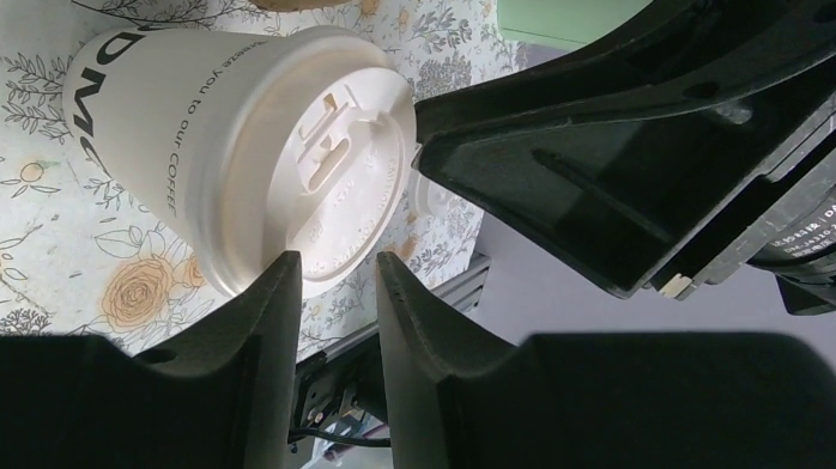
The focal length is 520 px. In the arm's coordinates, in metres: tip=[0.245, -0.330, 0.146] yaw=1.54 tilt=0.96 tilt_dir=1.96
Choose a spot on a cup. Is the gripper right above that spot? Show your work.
Cup: at (248, 128)
Where the gripper would land: (302, 234)
Offset right in the picture ~ -0.008 m
Offset up in the picture ~ 0.035 m
Picture right, in the arm's axes = (cos(yaw), sin(yaw)) = (cos(1.54), sin(1.54)) = (0.031, 1.000)
Picture up, in the arm's axes = (-sin(yaw), cos(yaw)) = (-1.000, 0.031)
Move = offset right * picture right + offset up * picture up = -0.008 * (0.031, 1.000) + 0.035 * (-1.000, 0.031) = (-0.035, -0.007) m
Target = tip + move = (0.245, -0.330) + (-0.035, -0.007) = (0.210, -0.337) m
Distance to move = sqrt((-0.035)**2 + (-0.007)**2) = 0.036 m
Lined up (within 0.02 m)? 0.036 >= 0.02, so no
